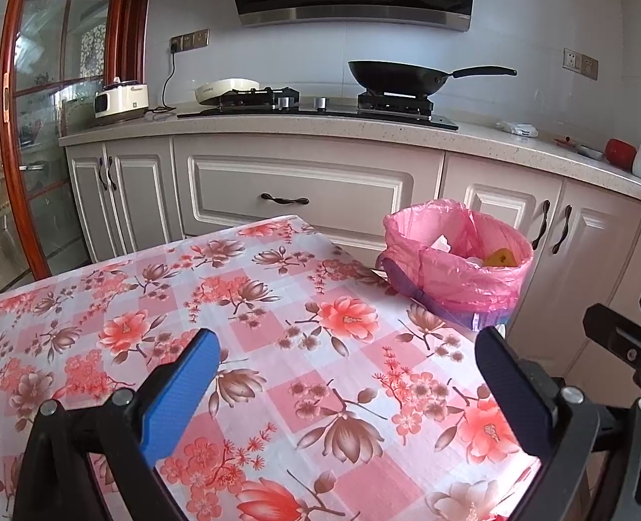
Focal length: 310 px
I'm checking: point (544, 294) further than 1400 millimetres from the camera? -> no
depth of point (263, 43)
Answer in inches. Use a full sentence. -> From where the picture was taken, point (263, 43) is about 42.6 inches away.
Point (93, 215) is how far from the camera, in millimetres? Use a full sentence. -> The distance from the camera to point (93, 215) is 1095 millimetres.
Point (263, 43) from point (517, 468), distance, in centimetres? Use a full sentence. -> In the real scene, point (263, 43) and point (517, 468) are separated by 149.4 centimetres, point to point.
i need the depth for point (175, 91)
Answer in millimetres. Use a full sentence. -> From the lens, point (175, 91) is about 1306 millimetres away.
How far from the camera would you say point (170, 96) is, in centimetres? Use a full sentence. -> The camera sees point (170, 96) at a depth of 132.6 centimetres.
